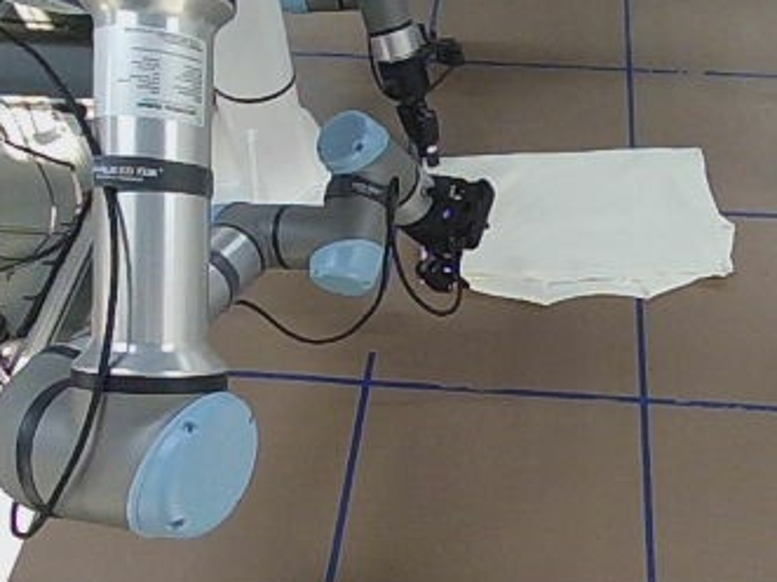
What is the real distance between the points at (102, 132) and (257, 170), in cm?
75.1
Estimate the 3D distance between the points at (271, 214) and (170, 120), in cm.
35.8
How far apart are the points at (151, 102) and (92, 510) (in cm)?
30.6
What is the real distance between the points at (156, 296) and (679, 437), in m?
0.767
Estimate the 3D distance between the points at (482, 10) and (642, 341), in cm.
92.3
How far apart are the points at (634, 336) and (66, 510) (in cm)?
85.7
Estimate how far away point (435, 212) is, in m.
1.073
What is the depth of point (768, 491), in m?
1.149
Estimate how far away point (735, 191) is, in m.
1.495
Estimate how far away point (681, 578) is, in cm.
107.9
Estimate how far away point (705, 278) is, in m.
1.360
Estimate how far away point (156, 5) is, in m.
0.611
